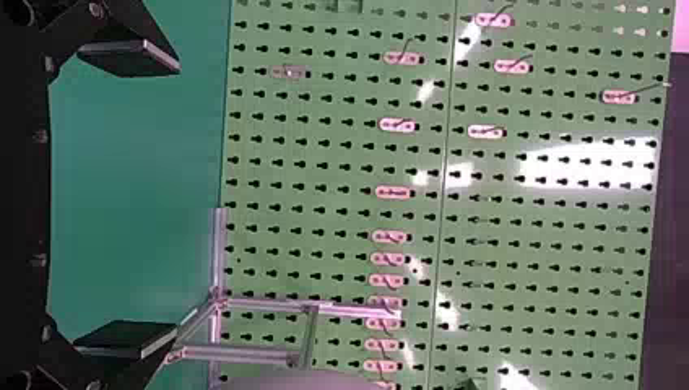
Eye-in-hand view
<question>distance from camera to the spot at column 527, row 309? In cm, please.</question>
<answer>81.5 cm</answer>
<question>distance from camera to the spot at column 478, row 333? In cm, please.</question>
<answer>80.5 cm</answer>
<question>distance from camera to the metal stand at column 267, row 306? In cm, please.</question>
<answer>77.2 cm</answer>
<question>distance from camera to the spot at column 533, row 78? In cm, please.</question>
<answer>78.3 cm</answer>
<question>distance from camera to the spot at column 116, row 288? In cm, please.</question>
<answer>43.0 cm</answer>
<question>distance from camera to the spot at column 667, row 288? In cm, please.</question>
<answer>88.7 cm</answer>
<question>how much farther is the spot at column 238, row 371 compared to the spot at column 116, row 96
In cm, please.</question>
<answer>38.5 cm</answer>
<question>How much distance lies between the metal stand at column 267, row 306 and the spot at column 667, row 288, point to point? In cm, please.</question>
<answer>100.0 cm</answer>
